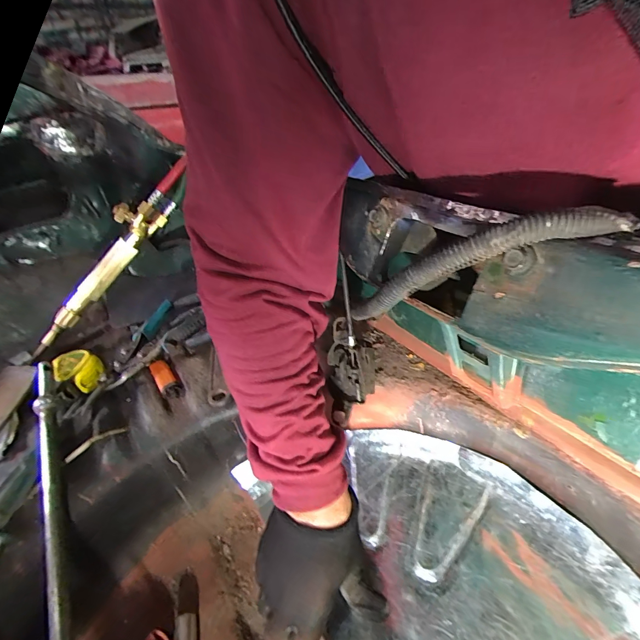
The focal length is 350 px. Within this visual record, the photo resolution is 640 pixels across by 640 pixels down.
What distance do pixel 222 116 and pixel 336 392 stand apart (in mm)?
303

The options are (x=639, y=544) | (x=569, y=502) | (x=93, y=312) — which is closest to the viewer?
(x=639, y=544)

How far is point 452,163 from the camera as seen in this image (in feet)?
0.69

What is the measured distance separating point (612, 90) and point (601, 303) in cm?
8.8

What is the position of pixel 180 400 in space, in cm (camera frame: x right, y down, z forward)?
(-18.1, 10.4, 45.9)

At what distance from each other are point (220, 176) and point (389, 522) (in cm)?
39.9

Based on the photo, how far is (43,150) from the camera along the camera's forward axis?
52.8 cm

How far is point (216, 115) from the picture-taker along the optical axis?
217 millimetres

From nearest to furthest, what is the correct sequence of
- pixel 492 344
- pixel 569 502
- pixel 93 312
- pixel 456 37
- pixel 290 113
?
pixel 456 37 < pixel 492 344 < pixel 290 113 < pixel 569 502 < pixel 93 312

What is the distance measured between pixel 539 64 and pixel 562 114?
0.082 ft

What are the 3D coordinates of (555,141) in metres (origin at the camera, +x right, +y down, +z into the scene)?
(0.113, -0.086, 0.169)

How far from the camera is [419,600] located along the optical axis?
345mm

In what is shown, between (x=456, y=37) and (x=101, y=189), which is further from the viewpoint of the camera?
(x=101, y=189)

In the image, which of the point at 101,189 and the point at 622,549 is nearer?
the point at 622,549

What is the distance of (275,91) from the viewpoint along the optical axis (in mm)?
208

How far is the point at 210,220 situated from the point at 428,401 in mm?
313

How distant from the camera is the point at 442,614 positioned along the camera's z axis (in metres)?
0.33

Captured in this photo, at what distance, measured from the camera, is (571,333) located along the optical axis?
0.537 feet

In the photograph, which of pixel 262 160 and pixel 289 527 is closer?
pixel 262 160

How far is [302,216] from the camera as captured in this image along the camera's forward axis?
269 mm

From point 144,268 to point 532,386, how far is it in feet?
2.20

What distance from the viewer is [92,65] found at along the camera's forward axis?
1354mm

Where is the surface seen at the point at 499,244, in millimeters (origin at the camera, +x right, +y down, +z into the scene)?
(88, -37, 173)
